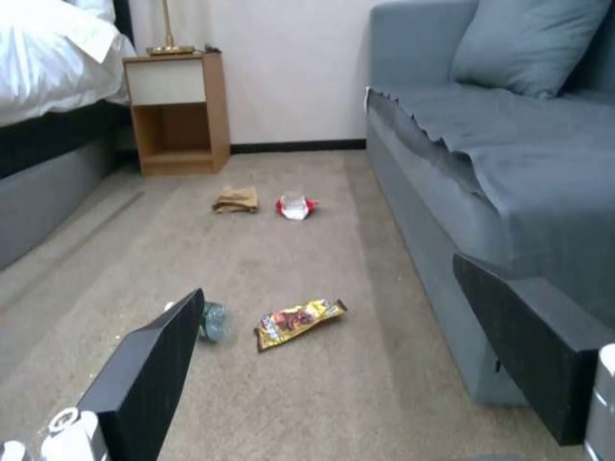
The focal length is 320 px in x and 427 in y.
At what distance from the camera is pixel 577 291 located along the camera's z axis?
0.379 metres

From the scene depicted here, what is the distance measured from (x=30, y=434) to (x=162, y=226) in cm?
67.5

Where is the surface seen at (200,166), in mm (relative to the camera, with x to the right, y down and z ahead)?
(-545, -229, 1604)

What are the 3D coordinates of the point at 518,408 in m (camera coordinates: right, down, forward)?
(0.357, 0.232, 0.524)

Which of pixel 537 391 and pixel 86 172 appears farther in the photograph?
pixel 86 172

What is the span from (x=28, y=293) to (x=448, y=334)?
1.050m

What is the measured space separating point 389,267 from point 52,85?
1.214 meters

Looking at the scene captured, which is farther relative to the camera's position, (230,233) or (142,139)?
(142,139)

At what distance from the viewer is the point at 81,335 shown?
0.701 metres

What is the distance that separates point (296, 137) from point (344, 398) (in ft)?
4.769

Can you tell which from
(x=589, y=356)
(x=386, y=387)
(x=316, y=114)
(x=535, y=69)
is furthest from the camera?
(x=316, y=114)

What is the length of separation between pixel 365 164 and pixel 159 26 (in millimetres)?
1254

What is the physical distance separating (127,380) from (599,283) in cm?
50.0

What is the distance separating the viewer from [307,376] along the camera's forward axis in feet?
1.948

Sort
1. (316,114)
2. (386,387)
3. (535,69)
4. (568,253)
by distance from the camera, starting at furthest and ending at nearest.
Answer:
(316,114) > (535,69) > (386,387) > (568,253)

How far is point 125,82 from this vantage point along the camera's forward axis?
1.486 metres

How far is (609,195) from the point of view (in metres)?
0.374

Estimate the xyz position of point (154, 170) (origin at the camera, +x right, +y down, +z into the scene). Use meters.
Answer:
(-0.791, -0.214, 1.614)

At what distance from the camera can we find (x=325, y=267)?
2.901 feet

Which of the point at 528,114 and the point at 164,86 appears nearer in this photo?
the point at 528,114

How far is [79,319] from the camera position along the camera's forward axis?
0.745 metres

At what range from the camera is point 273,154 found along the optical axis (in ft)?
6.035

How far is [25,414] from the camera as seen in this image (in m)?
0.546
